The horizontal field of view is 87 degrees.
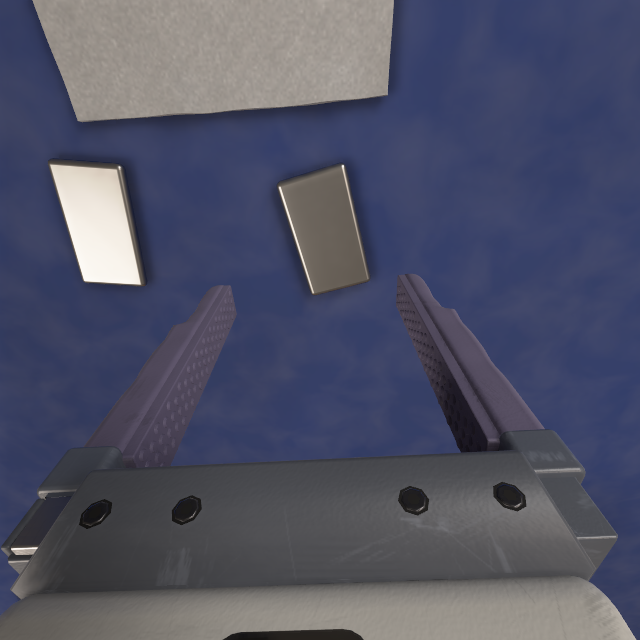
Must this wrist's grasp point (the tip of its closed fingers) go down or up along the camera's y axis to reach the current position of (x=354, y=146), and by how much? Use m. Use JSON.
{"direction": "up", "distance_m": 0.104}

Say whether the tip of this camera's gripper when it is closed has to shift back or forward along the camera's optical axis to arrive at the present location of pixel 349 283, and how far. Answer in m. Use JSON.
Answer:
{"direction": "forward", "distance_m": 0.097}

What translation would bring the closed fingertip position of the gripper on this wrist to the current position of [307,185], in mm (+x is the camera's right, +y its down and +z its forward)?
(-6, -79, 61)

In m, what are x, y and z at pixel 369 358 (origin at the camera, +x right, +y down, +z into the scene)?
(0.046, 0.036, 0.310)

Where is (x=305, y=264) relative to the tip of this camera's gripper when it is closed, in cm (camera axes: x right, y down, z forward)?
(-0.8, -3.0, 8.9)

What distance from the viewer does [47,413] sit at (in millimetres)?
342

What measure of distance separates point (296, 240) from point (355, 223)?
45 mm

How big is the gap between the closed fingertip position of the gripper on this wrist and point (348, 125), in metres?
0.13

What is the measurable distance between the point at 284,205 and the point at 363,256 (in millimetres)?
69

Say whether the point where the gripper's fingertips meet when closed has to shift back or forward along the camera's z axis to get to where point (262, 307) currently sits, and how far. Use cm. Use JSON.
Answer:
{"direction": "forward", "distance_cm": 11.6}

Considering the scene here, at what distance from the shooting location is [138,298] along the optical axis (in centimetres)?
27.9

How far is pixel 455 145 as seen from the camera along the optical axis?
0.735ft

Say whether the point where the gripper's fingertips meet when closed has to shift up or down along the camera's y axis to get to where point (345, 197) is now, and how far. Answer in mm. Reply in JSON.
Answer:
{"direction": "up", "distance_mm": 72}

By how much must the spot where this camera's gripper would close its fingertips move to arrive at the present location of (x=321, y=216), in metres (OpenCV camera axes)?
(0.004, -0.061, 0.071)

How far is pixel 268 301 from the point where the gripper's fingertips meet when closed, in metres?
0.12

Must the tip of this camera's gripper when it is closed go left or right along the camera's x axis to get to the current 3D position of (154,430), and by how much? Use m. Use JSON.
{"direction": "left", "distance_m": 0.041}

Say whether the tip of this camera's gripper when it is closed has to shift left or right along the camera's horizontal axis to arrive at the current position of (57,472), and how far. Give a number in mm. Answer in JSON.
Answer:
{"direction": "left", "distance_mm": 54}

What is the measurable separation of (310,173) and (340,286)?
0.280 feet

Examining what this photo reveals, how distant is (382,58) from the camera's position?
0.20 m

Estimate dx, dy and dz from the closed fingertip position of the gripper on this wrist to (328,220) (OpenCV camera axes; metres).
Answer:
(0.009, -0.059, 0.072)
